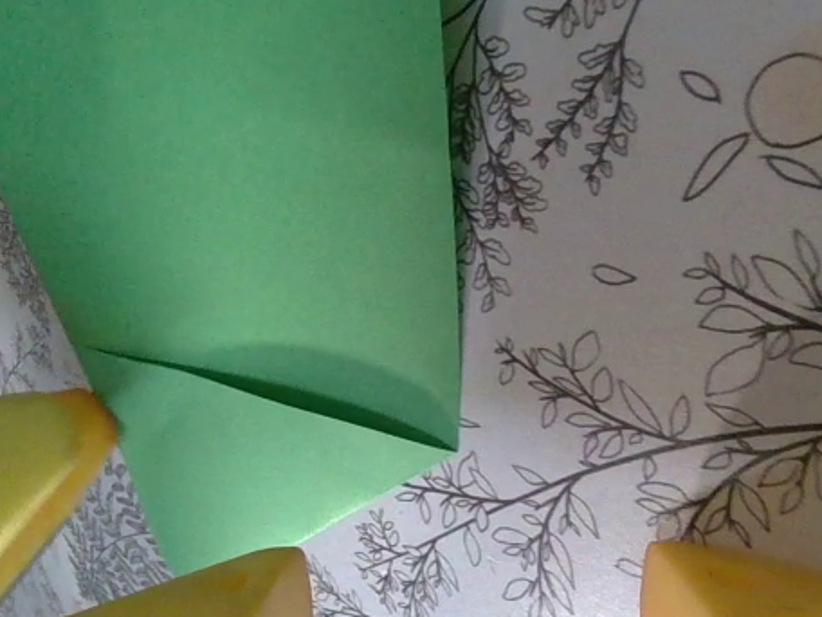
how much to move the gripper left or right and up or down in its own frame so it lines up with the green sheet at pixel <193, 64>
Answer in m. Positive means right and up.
-0.044, 0.060
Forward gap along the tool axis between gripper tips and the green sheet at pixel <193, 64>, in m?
0.047
